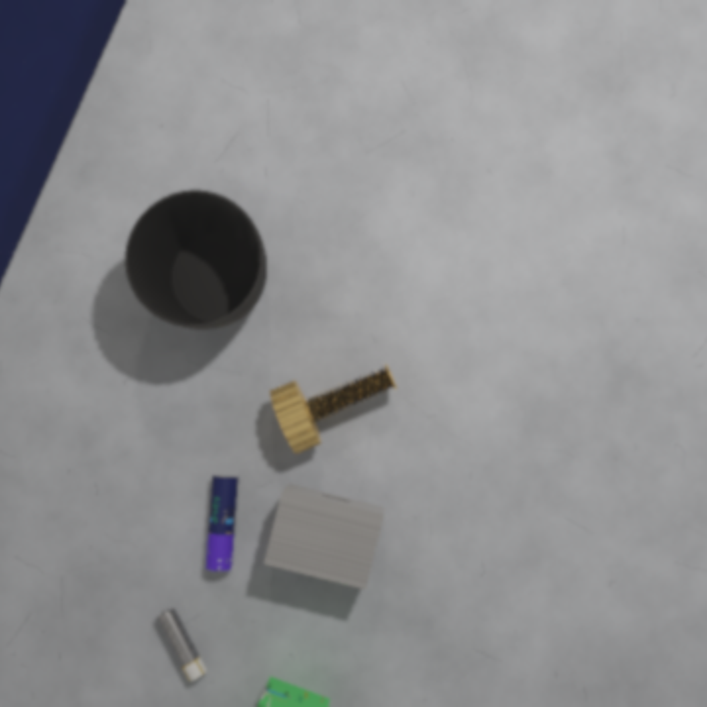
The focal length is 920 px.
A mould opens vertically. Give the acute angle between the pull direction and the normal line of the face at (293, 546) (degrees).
0

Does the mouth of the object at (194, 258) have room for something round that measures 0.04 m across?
yes

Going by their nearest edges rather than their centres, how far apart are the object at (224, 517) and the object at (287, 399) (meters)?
0.05

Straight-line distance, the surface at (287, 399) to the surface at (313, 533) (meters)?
0.09

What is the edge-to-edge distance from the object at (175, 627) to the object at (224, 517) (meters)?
0.04

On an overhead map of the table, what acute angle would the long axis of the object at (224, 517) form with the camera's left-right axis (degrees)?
86

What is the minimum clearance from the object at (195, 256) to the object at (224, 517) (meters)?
0.10

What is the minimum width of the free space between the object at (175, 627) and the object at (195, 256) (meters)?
0.20

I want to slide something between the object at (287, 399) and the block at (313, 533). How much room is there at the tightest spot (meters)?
0.02

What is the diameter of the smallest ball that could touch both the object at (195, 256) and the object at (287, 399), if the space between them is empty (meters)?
0.05

